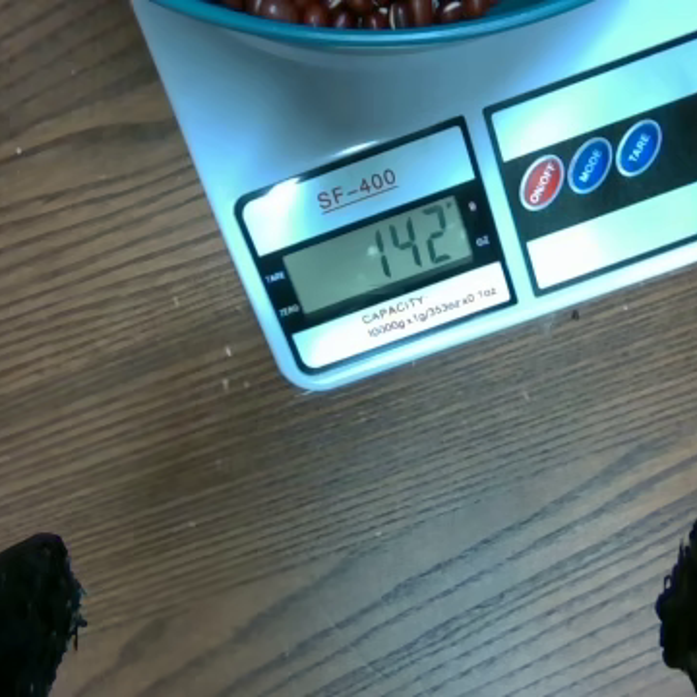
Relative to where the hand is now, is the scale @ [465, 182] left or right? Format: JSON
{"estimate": "right"}

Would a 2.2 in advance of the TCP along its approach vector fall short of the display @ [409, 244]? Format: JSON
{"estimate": true}

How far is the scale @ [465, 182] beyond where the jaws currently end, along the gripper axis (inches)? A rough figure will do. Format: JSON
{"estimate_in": 4}

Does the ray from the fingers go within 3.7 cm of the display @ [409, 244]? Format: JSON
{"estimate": true}

